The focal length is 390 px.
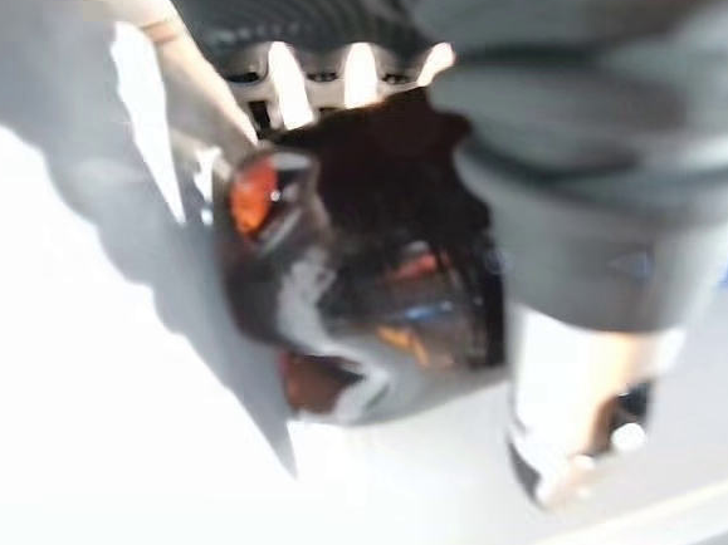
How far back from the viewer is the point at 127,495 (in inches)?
2.66

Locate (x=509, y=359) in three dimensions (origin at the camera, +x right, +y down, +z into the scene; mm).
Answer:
(26, 16, 69)

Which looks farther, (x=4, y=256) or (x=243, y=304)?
(x=243, y=304)

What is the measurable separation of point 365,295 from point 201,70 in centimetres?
7.4

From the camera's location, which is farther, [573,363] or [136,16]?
[136,16]

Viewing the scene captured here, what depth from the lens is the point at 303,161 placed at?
3.18 inches

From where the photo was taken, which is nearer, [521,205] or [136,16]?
[521,205]

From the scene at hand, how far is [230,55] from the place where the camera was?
0.09 m

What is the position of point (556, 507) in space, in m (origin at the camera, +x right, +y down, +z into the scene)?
(0.040, 0.049, 0.080)

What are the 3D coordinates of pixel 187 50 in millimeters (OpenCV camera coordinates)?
(-45, -57, 104)

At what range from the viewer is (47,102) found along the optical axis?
0.07 m

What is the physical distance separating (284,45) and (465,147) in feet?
0.14

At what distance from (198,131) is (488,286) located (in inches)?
3.28

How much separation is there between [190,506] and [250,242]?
2.17 inches

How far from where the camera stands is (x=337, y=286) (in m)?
0.08

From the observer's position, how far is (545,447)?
0.07 m

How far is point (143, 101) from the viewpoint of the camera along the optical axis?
0.301 feet

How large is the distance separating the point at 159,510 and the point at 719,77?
0.332 feet

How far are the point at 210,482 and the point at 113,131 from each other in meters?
0.08

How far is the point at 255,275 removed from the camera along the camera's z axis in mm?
81

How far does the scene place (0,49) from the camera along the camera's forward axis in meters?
0.06
